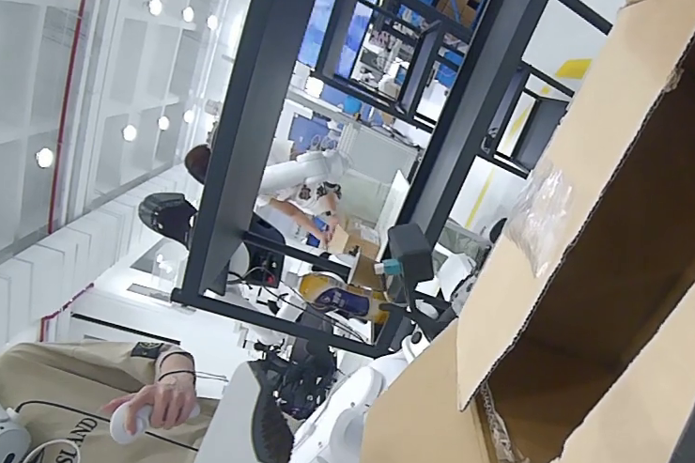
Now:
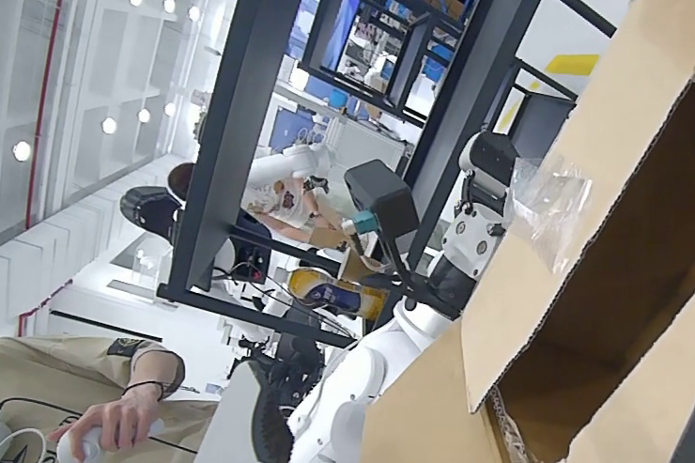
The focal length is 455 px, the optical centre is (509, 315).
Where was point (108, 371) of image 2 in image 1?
[133, 371]
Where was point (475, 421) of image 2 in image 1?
[465, 418]
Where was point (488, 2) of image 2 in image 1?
[496, 9]
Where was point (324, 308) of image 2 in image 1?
[336, 312]
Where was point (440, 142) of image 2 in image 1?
[448, 146]
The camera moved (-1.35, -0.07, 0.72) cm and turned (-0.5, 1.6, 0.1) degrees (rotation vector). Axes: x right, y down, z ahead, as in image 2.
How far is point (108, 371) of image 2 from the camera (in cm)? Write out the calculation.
Match in image 1: (133, 371)
Lens distortion: too large to triangulate
Estimated depth ≈ 82.3 cm
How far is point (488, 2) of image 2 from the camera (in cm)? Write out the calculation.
Match in image 1: (496, 9)
Lens distortion: too large to triangulate
Estimated depth ≈ 87.9 cm
